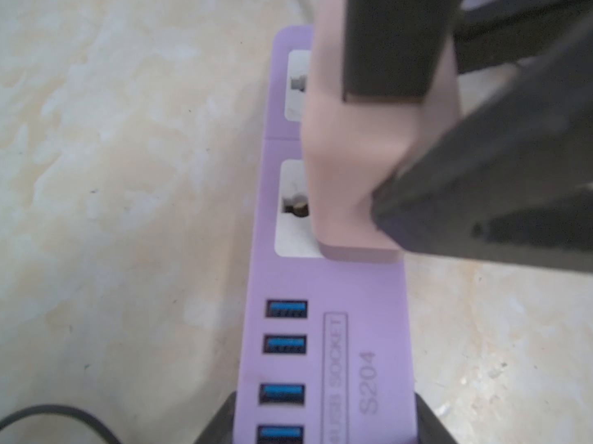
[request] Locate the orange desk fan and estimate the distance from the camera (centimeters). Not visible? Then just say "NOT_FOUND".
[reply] NOT_FOUND
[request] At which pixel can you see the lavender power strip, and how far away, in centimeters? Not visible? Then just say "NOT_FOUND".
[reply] (339, 290), 7.7 cm
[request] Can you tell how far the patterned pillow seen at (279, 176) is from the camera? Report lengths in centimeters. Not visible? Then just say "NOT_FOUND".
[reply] NOT_FOUND
